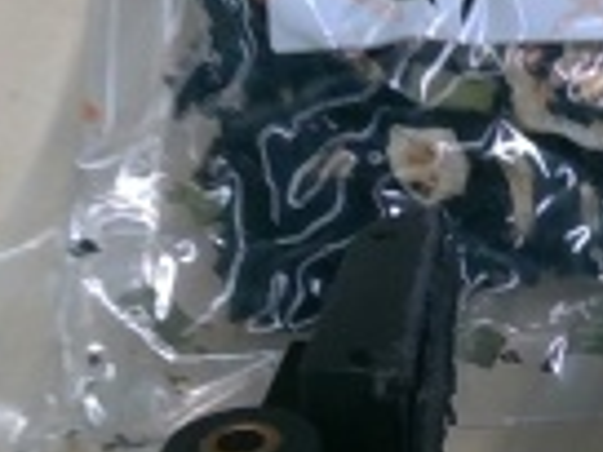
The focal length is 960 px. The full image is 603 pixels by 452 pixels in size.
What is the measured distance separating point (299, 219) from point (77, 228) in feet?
0.11

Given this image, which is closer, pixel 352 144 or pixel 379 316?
pixel 379 316

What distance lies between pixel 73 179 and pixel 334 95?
0.04 metres

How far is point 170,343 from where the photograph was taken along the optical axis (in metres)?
0.14

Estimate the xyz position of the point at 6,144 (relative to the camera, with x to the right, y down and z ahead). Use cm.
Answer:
(-4.4, -1.3, 16.0)

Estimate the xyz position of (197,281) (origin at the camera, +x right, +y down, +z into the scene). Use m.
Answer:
(-0.014, 0.008, 0.139)

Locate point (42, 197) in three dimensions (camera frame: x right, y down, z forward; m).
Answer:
(-0.038, -0.004, 0.156)

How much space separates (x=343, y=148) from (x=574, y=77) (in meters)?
0.03

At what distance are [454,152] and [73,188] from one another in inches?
2.28

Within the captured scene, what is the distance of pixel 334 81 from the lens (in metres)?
0.14

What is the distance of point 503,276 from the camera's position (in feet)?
0.41

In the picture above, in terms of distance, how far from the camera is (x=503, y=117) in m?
0.13

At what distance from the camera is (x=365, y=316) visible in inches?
3.10

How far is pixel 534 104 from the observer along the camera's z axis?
12.9 centimetres

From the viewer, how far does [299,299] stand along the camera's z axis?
131 mm

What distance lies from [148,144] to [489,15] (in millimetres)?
54

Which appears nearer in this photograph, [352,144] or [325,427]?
[325,427]

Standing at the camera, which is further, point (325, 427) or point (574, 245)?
point (574, 245)

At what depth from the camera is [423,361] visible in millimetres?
77

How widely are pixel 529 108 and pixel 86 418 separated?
7.5 centimetres

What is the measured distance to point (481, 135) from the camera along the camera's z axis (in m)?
0.13
